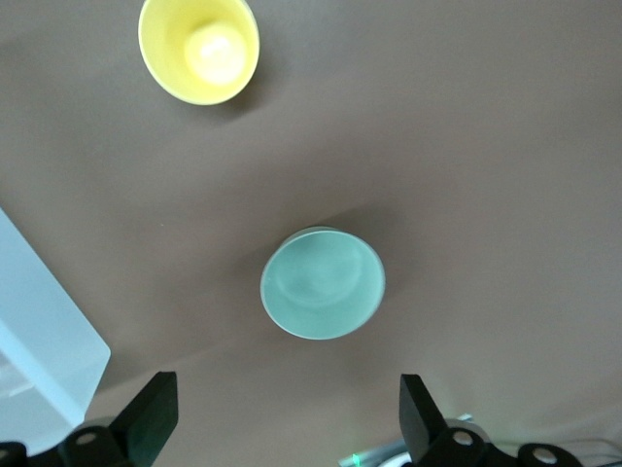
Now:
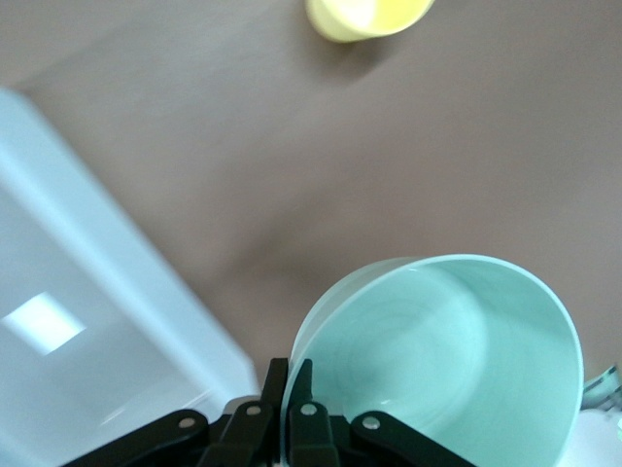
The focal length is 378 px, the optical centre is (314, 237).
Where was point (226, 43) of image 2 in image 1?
[96, 75]
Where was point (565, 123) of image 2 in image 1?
[419, 192]
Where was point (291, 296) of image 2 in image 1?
[147, 296]
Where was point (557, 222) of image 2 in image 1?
[408, 278]
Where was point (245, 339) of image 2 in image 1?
[104, 324]
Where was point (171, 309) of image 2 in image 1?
[9, 294]
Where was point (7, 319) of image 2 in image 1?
out of view
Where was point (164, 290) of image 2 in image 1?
[13, 275]
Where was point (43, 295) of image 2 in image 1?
out of view
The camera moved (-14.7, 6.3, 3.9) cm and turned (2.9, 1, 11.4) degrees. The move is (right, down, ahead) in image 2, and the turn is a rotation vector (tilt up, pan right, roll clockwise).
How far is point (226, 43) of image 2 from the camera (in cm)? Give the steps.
Match in image 1: (96, 75)
Lens distortion: small
Without the rotation = (96, 75) rotated by (-2.9, -1, -11.4) degrees = (65, 142)
Shift in x = 65 − 226 = -161 px
Pixels from centre = 65 − 314 = -249 px
Depth = (focal length × move right − pixels from centre × move ahead) / shift = (378 × (-14.7) − (-249) × 3.9) / (-161) = (-5556.6 − (-971.1)) / (-161) = -4585.5 / (-161) = 28.5 cm
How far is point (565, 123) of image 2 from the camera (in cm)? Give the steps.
Match in image 1: (419, 192)
Lens distortion: small
Without the rotation = (419, 192) rotated by (-2.9, -1, -11.4) degrees = (402, 192)
Shift in x = 402 − 565 = -163 px
Pixels from centre = 402 − 314 = 88 px
Depth = (focal length × move right − pixels from centre × move ahead) / shift = (378 × (-14.7) − 88 × 3.9) / (-163) = (-5556.6 − 343.2) / (-163) = -5899.8 / (-163) = 36.2 cm
